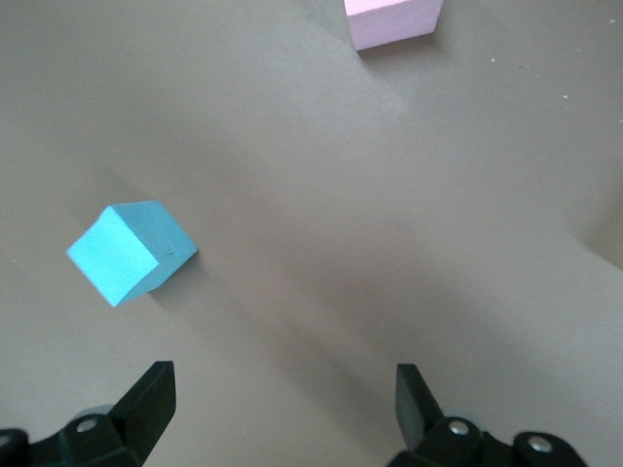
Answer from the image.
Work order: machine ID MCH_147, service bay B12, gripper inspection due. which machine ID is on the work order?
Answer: The machine ID on the work order is MCH_147.
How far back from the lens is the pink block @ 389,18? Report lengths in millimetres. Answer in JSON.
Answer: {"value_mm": 251}
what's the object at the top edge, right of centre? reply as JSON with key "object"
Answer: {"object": "pink block"}
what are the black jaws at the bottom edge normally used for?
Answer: Gripping and picking up objects
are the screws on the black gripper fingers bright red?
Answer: No, they're silver-grey.
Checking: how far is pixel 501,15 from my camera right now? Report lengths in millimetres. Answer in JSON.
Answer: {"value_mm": 270}
